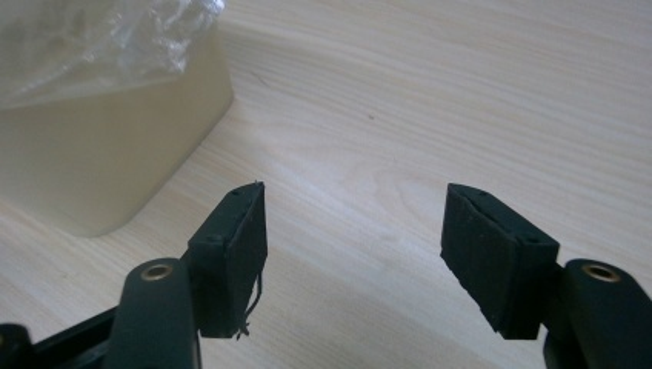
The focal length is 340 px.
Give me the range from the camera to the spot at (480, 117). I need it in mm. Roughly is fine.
230 mm
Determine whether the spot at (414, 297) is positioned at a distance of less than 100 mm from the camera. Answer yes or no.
No
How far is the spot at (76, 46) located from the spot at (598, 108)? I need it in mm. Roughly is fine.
305 mm
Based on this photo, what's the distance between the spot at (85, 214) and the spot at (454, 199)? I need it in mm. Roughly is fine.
171 mm
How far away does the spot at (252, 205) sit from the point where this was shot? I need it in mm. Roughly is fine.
86 mm
